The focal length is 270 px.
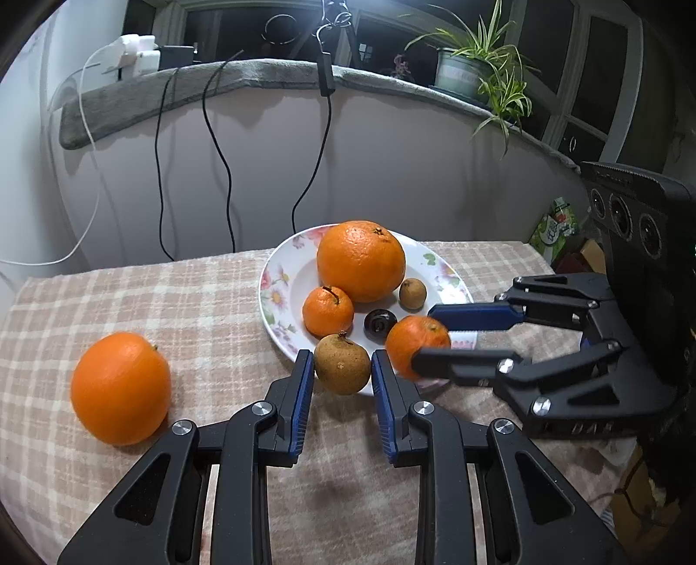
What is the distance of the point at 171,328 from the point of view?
18.0 centimetres

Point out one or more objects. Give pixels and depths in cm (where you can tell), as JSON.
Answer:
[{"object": "potted plant", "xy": [468, 72]}, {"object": "large orange", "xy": [121, 388]}, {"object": "small mandarin", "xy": [327, 311], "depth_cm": 18.0}, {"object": "checked tablecloth", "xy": [196, 313], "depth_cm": 19.6}, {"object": "white flowered plate", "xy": [279, 287], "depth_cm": 19.9}, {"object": "small brown fruit", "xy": [342, 364], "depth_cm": 11.2}]

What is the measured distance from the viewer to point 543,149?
45.8 centimetres

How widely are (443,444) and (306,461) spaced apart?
0.111m

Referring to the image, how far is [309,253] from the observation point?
0.237 metres

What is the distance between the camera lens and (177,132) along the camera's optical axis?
0.273 m

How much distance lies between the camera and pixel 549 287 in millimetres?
132

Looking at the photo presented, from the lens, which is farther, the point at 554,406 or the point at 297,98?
the point at 297,98

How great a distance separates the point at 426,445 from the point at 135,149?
45.1 centimetres

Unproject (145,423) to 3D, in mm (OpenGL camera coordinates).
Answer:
(-111, -77, -106)

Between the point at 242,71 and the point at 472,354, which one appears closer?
the point at 472,354

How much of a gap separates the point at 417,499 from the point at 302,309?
15.5 centimetres

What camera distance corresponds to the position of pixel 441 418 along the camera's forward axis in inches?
2.79

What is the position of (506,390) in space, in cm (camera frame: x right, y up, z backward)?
(6.8, -4.2, -9.0)

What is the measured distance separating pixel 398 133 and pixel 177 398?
0.455 metres

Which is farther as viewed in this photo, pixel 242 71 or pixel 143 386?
pixel 242 71

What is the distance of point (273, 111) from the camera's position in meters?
0.304

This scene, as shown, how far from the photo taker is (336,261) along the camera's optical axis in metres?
0.197
